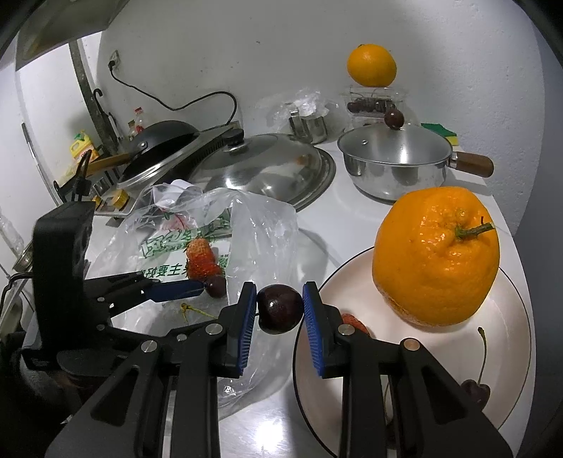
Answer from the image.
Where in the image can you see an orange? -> [436, 256]
